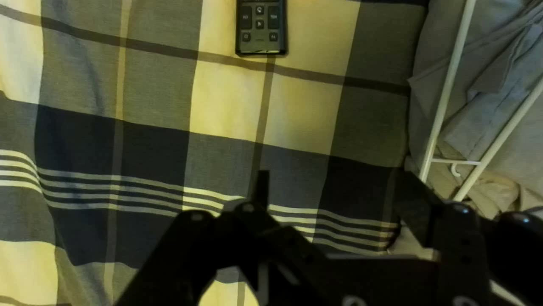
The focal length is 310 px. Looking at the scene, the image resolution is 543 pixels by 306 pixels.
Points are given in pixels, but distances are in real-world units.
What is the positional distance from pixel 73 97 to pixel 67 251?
0.180 meters

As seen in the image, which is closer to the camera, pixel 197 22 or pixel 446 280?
pixel 446 280

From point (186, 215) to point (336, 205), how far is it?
0.250 metres

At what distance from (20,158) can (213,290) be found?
0.258m

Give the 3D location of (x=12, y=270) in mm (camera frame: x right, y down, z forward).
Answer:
(-313, 139, 373)

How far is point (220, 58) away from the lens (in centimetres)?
32.3

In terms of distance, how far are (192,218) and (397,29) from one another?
0.943 feet

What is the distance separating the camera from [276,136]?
334mm

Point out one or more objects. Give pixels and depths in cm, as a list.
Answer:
- remote (261, 29): 30.6 cm

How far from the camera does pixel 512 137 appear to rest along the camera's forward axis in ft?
0.865

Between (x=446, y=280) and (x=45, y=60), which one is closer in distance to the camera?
(x=446, y=280)

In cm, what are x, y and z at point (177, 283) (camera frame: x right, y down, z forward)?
(-2.6, 3.4, 8.3)

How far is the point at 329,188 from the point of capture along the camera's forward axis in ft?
1.107

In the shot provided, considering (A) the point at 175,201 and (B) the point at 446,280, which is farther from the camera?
(A) the point at 175,201

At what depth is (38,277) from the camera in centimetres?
37.9

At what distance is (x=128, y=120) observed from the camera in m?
0.339

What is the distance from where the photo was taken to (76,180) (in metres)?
0.348

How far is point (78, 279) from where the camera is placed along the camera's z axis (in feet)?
1.220
